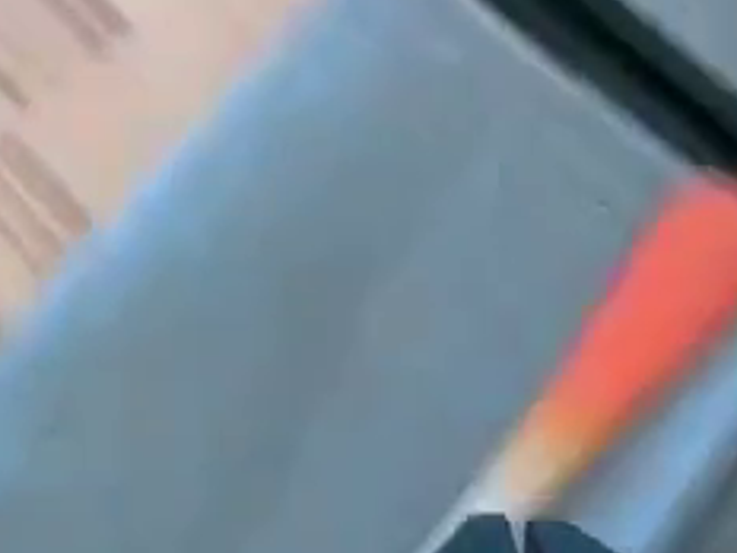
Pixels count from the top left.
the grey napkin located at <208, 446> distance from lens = 17.5 cm
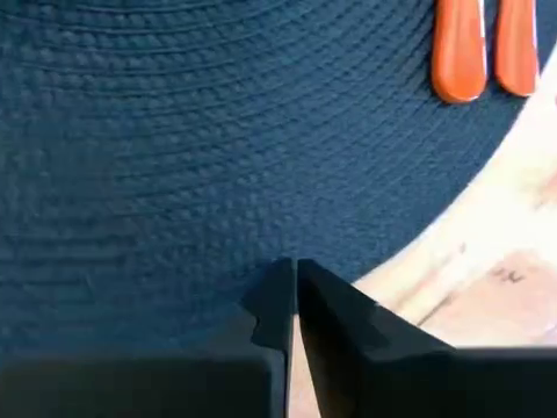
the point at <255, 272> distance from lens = 11.7 cm
